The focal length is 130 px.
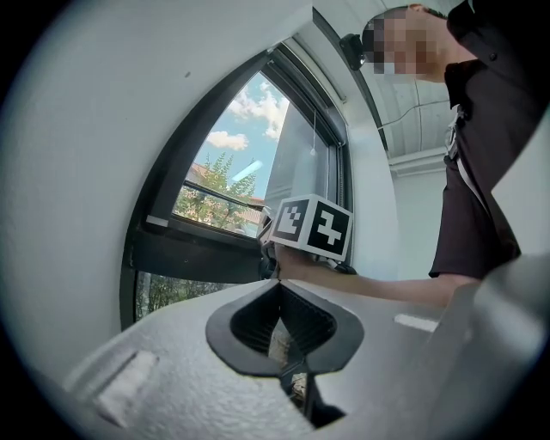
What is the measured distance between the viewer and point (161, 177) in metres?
0.149

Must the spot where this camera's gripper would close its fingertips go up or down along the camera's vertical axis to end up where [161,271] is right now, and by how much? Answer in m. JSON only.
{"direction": "down", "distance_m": 0.030}

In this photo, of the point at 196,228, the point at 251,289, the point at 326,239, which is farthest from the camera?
the point at 196,228

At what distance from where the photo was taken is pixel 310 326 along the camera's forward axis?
0.068 m

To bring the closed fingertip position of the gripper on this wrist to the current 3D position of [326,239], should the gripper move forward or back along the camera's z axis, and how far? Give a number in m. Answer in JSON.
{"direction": "forward", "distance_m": 0.028}

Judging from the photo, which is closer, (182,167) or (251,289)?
(251,289)

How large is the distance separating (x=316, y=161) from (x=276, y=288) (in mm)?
841

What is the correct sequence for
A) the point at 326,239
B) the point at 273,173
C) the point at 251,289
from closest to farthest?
1. the point at 251,289
2. the point at 326,239
3. the point at 273,173

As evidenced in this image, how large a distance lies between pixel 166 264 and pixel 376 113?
2.021m

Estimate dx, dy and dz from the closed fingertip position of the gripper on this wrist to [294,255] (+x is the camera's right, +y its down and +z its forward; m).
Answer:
(0.015, 0.002, 0.067)

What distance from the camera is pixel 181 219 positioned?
0.181 meters

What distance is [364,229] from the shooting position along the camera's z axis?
587 millimetres

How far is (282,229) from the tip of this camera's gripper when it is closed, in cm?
6.5

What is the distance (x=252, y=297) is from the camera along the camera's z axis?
0.076 m

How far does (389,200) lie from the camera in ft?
1.736

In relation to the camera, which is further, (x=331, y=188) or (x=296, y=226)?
(x=331, y=188)

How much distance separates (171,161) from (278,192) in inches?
18.38

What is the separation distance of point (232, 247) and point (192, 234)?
0.075 metres

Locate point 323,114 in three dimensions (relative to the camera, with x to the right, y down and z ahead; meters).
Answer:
(0.257, -0.571, 0.596)

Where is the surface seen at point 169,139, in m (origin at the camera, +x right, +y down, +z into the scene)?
(-0.166, -0.118, 0.148)

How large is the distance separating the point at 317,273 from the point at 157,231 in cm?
23.0

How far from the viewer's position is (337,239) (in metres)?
0.142

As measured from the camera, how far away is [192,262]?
183 mm

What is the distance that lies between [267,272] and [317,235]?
11.4 cm

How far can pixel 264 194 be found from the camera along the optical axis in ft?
1.782

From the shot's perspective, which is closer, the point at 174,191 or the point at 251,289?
the point at 251,289

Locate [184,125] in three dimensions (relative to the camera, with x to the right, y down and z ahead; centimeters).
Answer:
(-15.7, -15.3, 16.4)
